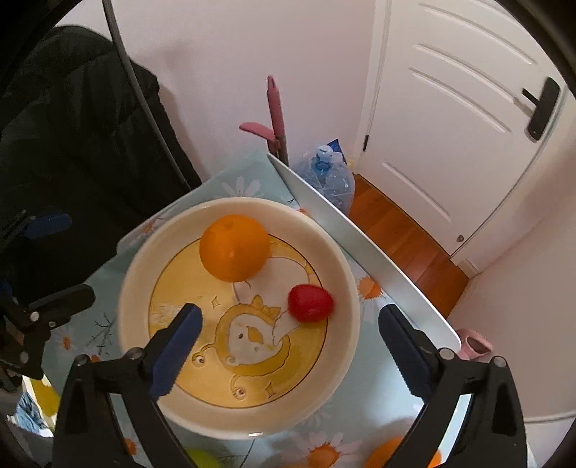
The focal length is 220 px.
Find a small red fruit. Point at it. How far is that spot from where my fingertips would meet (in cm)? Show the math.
Where the fingertips would meet: at (290, 306), depth ≈ 12.9 cm
Small red fruit: at (309, 302), depth ≈ 15.5 cm
Forward = object depth - fingertip depth = 15.5 - 12.9 = 2.6 cm
Right of the fingertips ≈ 1.4 cm
Down from the fingertips ≈ 0.5 cm
Straight-line distance = √(forward² + right² + down²) = √(2.6² + 1.4² + 0.5²) = 3.0 cm
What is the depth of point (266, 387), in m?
0.144
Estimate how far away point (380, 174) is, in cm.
115.0
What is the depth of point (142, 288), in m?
0.172
